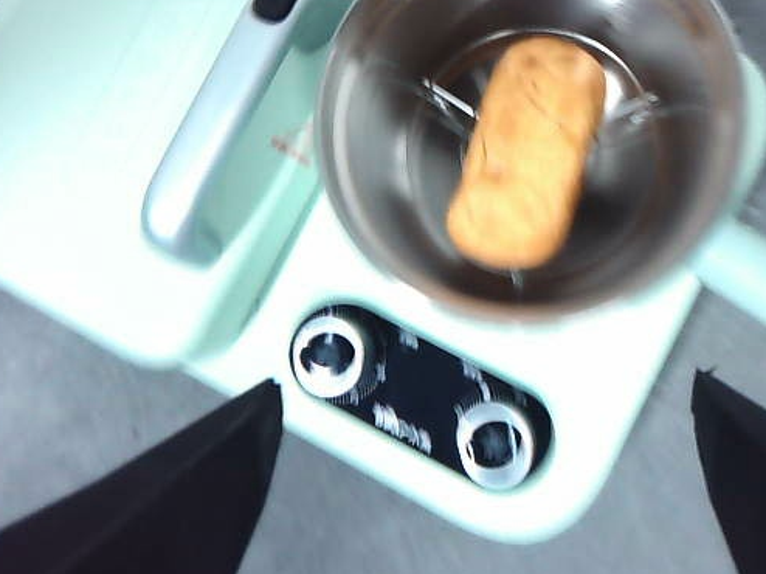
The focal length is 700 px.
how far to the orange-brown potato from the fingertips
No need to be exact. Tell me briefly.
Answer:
The distance from the fingertips to the orange-brown potato is 14 cm.
